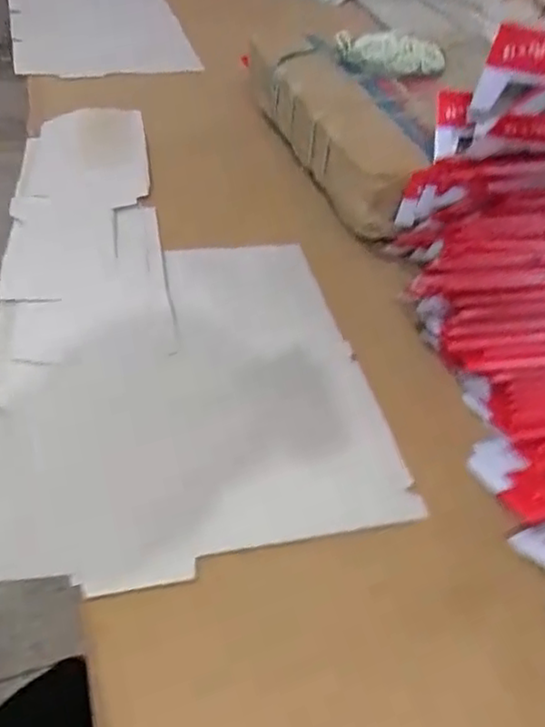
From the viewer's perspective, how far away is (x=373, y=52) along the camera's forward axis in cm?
106.0

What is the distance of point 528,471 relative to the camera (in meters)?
0.61

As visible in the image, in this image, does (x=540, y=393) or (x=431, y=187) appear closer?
(x=540, y=393)

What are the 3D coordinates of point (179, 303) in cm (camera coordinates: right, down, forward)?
(-11.0, -7.1, 80.8)

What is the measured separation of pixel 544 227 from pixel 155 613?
21.98 inches

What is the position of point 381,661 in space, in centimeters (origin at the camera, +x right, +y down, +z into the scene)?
(9.0, 24.5, 57.7)

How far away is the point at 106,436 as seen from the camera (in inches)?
27.62

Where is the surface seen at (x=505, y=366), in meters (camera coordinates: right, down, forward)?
(0.218, 0.002, 0.639)

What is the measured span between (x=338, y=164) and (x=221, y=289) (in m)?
0.23

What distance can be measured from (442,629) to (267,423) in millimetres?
256

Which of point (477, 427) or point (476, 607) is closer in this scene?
point (476, 607)

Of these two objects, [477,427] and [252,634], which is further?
[477,427]

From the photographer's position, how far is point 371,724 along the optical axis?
0.57 meters

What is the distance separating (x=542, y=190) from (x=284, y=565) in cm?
47.2

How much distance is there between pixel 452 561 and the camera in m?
0.58

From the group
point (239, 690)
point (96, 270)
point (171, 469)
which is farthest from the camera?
point (96, 270)

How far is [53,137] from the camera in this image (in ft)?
3.58

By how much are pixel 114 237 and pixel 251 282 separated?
8.34 inches

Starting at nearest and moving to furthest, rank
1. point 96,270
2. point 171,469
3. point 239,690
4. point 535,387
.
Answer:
point 239,690 → point 535,387 → point 171,469 → point 96,270

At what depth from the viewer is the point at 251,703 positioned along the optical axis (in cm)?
56.2

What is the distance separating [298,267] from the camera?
2.741 feet

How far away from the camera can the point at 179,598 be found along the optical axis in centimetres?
55.0

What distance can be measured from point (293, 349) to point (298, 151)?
408 millimetres
